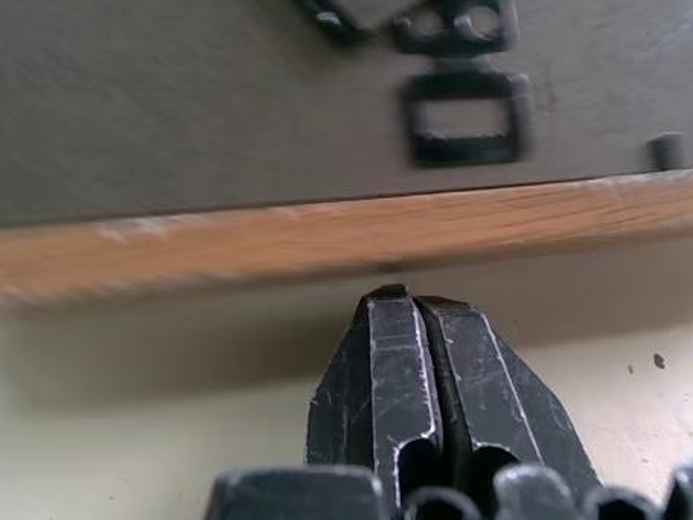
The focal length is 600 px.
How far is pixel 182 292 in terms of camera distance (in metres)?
0.094

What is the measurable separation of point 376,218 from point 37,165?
5.3 cm

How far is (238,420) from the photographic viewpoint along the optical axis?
0.113 meters

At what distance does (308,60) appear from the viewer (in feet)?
0.344

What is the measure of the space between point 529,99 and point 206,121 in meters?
0.058

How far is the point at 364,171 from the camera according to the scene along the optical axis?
102 millimetres

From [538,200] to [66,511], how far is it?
0.100 metres

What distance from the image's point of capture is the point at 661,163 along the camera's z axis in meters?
0.111

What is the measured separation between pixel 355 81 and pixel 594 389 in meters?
0.079

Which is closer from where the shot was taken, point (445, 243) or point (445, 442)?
point (445, 442)

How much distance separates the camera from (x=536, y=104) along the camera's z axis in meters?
0.110

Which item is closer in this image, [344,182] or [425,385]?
[425,385]

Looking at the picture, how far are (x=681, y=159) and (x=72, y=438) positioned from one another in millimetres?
125

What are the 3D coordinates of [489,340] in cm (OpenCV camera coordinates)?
(1.9, 1.1, 8.0)

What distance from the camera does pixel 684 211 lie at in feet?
0.354

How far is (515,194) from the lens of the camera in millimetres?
104

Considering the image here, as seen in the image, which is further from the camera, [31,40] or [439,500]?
[31,40]

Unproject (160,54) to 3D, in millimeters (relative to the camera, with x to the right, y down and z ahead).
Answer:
(-30, -33, 101)

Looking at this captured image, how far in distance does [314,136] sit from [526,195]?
0.124 ft

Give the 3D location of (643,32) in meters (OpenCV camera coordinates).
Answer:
(0.058, -0.044, 0.117)

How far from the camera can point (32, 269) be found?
9.0 cm
